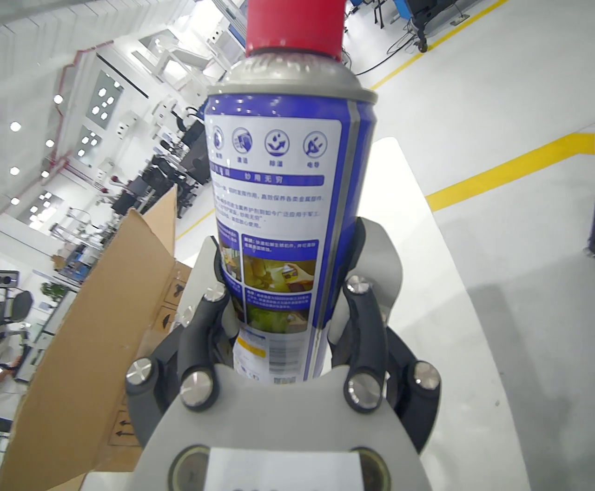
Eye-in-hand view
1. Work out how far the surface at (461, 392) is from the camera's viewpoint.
161 mm.
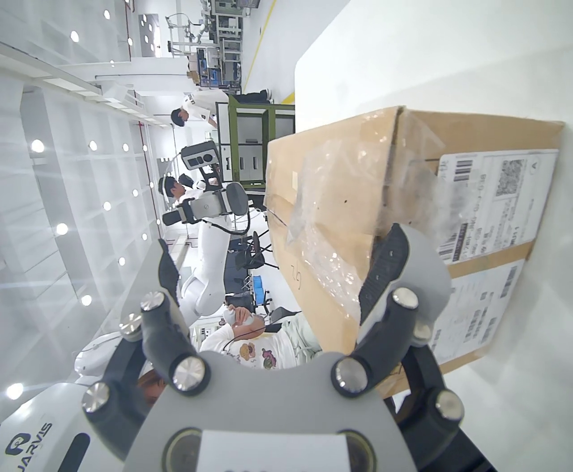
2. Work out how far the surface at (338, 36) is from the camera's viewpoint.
394 mm.
